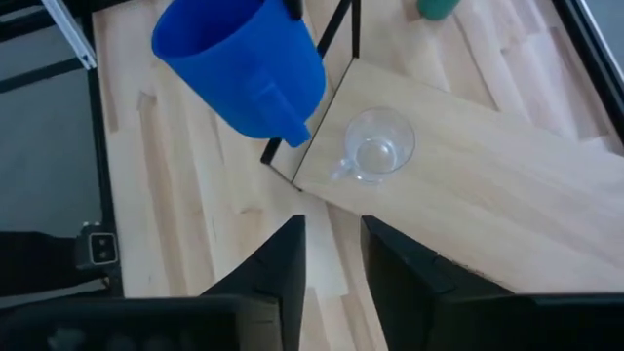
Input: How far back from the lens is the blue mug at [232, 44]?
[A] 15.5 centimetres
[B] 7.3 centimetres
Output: A
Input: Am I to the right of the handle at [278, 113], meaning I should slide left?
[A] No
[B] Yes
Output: B
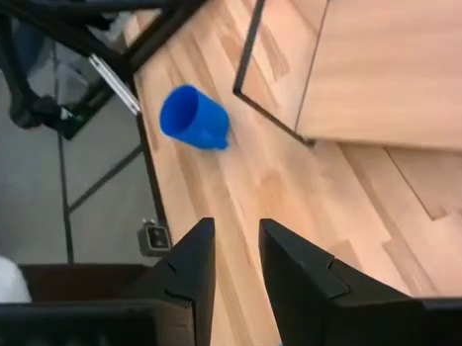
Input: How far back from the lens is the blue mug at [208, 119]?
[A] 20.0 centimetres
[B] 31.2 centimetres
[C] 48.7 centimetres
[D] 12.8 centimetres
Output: C
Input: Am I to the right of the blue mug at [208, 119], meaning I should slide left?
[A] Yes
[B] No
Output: A
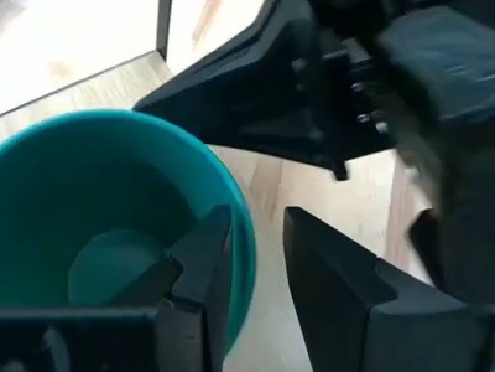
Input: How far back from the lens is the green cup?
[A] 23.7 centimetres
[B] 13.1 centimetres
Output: B
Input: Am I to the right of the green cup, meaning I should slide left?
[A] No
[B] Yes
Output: B
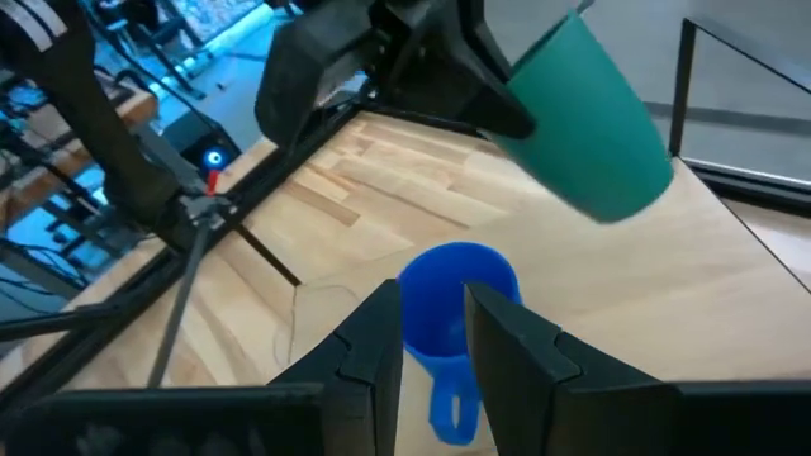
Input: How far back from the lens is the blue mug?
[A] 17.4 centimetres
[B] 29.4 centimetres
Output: B
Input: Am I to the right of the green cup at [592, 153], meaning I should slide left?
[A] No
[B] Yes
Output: A
